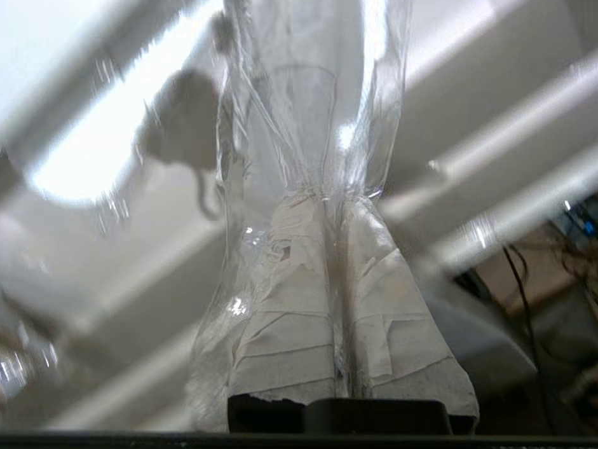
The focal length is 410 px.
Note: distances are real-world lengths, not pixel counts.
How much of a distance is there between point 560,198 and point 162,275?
1.359 feet

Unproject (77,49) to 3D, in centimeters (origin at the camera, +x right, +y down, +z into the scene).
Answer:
(-18.0, -14.2, 33.1)

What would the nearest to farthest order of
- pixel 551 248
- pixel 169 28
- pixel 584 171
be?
pixel 584 171 → pixel 169 28 → pixel 551 248

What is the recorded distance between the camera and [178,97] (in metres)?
0.384

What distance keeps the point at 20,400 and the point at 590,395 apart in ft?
4.073

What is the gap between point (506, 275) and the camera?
107.7 centimetres

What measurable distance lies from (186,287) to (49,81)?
24.8 centimetres

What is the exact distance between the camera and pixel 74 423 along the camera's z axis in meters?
0.393

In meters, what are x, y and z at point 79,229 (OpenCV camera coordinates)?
(-0.246, 0.006, 0.457)

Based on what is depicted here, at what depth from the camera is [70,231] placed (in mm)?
457

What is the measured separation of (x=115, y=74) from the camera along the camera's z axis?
0.343 m

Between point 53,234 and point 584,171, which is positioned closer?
point 584,171

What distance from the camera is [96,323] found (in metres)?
0.524

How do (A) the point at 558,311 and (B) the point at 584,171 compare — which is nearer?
(B) the point at 584,171

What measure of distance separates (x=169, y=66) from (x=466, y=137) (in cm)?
24.8

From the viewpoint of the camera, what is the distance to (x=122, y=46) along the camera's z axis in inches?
13.17

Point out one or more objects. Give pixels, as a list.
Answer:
- slipper (299, 91)

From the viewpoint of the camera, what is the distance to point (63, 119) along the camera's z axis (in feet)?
1.170
